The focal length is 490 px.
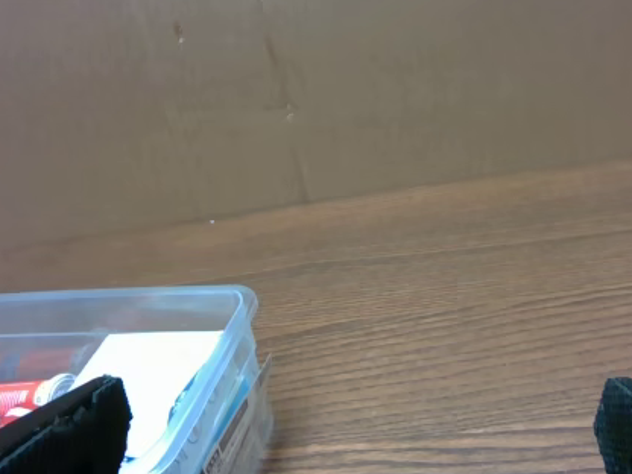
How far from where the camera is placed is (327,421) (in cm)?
32.7

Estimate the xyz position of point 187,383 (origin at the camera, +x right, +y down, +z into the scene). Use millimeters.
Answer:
(-70, 81, 280)

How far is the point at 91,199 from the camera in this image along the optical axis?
674mm

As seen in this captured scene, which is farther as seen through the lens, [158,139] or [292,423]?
[158,139]

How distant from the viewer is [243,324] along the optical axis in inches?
11.09

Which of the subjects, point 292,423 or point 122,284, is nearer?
point 292,423

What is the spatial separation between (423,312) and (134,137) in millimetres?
424

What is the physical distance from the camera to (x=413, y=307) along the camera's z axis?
0.410 metres

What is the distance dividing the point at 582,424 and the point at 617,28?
0.432m

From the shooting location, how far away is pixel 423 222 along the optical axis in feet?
1.756

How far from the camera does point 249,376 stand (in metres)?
0.296

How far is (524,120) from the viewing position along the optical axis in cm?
55.4

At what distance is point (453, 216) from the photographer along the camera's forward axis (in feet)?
1.755

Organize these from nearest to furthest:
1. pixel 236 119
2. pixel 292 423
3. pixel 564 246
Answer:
pixel 292 423
pixel 564 246
pixel 236 119

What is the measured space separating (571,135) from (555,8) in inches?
5.72

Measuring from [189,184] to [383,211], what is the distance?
25.4 centimetres

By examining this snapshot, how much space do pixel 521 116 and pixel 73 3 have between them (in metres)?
0.519

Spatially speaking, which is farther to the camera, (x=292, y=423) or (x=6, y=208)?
(x=6, y=208)

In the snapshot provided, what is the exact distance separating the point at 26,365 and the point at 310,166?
370mm

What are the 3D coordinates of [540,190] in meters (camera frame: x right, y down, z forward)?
(0.258, -0.053, 0.546)

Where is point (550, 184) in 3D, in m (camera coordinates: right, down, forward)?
(0.273, -0.061, 0.551)

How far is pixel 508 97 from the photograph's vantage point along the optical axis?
54.4 cm

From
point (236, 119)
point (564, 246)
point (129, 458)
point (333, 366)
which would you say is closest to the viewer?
point (129, 458)
